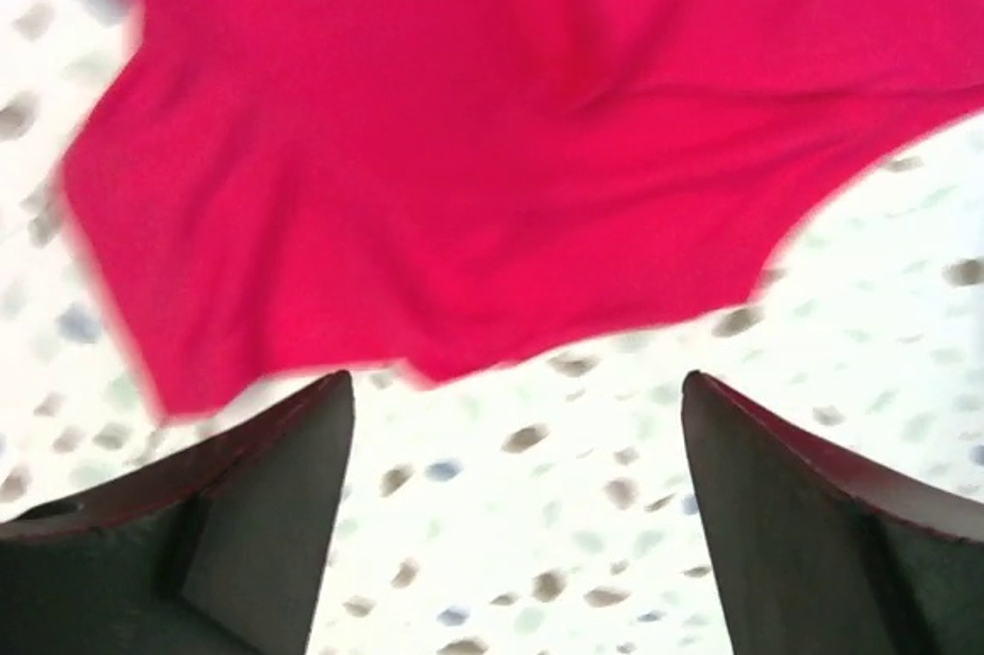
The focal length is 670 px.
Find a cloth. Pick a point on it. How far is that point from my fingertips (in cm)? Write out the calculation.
Where the fingertips would meet: at (515, 386), depth ≈ 14.9 cm
Cloth: at (453, 134), depth ≈ 28.0 cm
Forward = object depth - fingertip depth = 28.0 - 14.9 = 13.1 cm
Right of the fingertips ≈ -2.7 cm
Down from the fingertips ≈ -9.0 cm
Straight-line distance = √(forward² + right² + down²) = √(13.1² + (-2.7)² + (-9.0)²) = 16.1 cm
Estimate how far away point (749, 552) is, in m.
0.105
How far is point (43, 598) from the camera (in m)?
0.053
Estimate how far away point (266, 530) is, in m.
0.099
